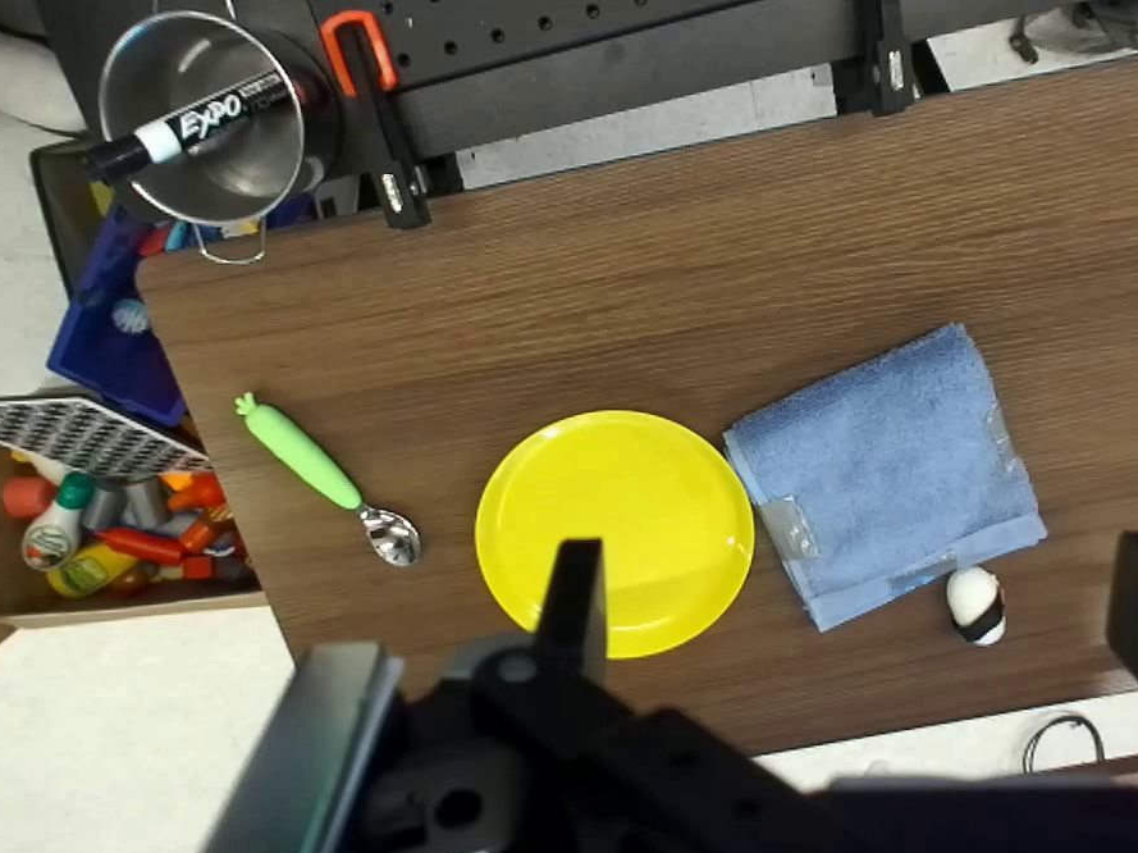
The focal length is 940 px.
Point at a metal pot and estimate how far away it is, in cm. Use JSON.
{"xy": [202, 168], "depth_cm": 53.0}
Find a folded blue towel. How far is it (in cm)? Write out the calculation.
Position in the image: (905, 463)
Endpoints: (769, 531), (1007, 428)
Size in pixels = sqrt((1007 - 769)**2 + (531 - 428)**2) = 259 px
Physical size ~ 16.9 cm
Depth = focal length * physical size / size in pixels = 940 * 16.9 / 259 = 61.3 cm
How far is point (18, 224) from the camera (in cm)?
122.7
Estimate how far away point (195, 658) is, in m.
1.511
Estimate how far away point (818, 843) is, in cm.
8.0
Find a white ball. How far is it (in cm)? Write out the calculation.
Position in the image: (973, 593)
Endpoints: (968, 569), (984, 646)
Size in pixels = sqrt((984 - 968)**2 + (646 - 569)**2) = 79 px
Physical size ~ 5.9 cm
Depth = focal length * physical size / size in pixels = 940 * 5.9 / 79 = 70.2 cm
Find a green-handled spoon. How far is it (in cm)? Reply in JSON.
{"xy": [310, 463], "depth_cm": 58.9}
